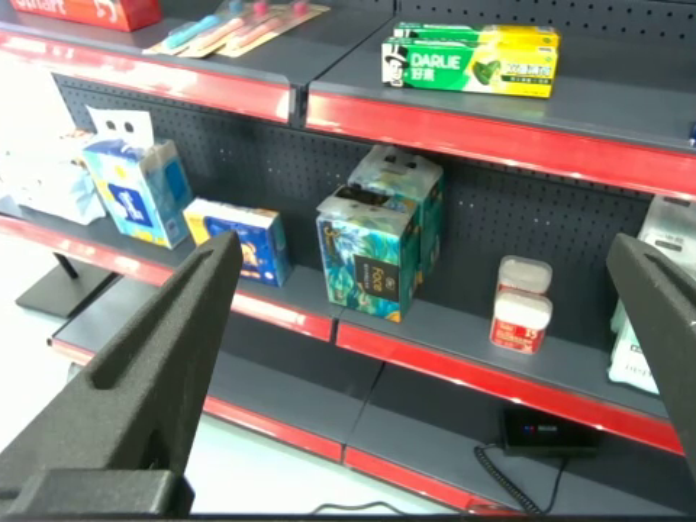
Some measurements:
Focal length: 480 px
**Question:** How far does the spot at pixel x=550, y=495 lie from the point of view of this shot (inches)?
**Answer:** The depth is 34.6in.

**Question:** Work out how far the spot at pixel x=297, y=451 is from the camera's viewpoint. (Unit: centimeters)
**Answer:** Depth: 105.9cm.

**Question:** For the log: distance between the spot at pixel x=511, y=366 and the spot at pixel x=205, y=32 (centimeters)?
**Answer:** I'd say 62.3cm.

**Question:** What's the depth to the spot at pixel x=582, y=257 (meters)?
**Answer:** Close to 0.798m.

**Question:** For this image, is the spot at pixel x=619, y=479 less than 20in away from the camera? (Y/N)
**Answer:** N

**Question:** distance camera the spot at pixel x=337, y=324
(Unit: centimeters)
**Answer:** 77.2cm from the camera.

